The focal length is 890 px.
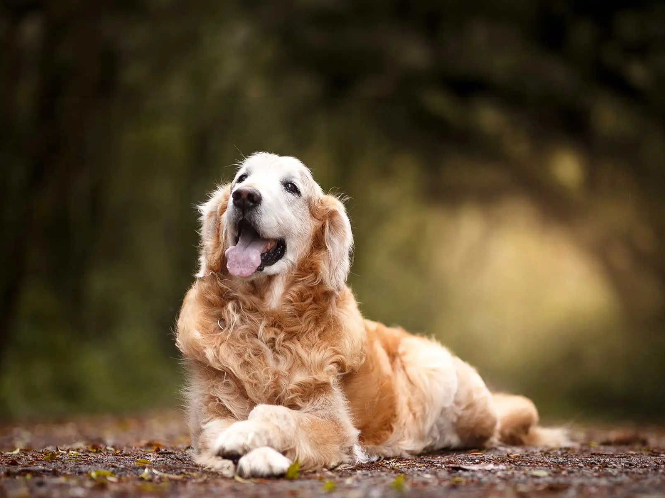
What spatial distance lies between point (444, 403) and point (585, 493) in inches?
101

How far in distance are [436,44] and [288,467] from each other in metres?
12.0

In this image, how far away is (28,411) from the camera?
13.6 m

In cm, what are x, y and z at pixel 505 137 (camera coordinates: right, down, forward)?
(372, -240, 1919)

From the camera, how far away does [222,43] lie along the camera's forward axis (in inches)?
651

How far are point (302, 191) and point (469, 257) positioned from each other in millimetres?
22729

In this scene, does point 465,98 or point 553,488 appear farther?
point 465,98

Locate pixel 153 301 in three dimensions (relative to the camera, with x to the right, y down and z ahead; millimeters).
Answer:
(-3640, 1059, 18075)

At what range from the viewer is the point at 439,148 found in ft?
66.4

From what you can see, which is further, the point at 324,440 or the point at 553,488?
the point at 324,440

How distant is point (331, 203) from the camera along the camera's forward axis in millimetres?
6371

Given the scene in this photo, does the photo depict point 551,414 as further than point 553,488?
Yes

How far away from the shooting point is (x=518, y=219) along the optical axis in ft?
76.4

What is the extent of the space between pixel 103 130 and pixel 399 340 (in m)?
10.6

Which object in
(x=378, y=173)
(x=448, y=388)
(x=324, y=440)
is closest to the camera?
(x=324, y=440)

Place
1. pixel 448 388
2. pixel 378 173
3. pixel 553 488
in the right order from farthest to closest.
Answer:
pixel 378 173
pixel 448 388
pixel 553 488

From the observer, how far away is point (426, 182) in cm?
2236

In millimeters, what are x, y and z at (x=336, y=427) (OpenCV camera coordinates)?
(23, 1140, 5688)

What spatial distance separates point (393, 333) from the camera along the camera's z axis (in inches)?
283

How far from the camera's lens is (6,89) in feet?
46.5

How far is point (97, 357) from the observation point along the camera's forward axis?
15996 mm

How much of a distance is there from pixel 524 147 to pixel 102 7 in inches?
369

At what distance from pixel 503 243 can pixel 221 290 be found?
22.1 m
